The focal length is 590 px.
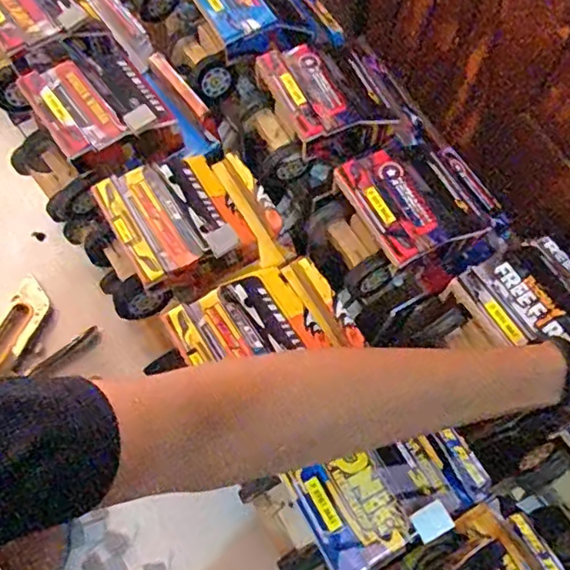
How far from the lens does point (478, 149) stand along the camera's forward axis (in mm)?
627

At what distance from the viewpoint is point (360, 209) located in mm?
475

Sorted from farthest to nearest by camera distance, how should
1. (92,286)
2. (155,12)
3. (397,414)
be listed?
1. (92,286)
2. (155,12)
3. (397,414)

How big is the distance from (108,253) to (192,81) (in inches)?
7.94

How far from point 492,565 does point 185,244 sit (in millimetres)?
323

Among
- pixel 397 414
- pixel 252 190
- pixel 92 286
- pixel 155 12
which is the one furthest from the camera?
pixel 92 286

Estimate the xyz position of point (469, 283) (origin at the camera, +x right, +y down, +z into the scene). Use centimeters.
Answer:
(14.0, -0.1, 44.6)

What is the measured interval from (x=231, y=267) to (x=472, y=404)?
0.24m

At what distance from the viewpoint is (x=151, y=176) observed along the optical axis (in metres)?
0.49

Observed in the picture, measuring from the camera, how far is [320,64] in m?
0.54

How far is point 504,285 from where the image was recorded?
0.46 metres

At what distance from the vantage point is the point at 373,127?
53.9cm

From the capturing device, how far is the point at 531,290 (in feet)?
1.50

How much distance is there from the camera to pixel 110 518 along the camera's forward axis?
690 millimetres

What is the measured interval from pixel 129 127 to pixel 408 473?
1.175ft

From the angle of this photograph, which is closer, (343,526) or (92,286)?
(343,526)

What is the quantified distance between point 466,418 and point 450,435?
105mm

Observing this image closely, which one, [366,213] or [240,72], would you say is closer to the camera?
[366,213]

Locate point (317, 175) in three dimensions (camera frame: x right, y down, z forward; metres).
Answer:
(0.034, -0.113, 0.603)

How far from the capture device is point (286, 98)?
21.39 inches

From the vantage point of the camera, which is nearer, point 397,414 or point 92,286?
point 397,414

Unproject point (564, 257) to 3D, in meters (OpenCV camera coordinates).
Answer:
(0.250, -0.025, 0.527)

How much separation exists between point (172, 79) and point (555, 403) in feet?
1.43
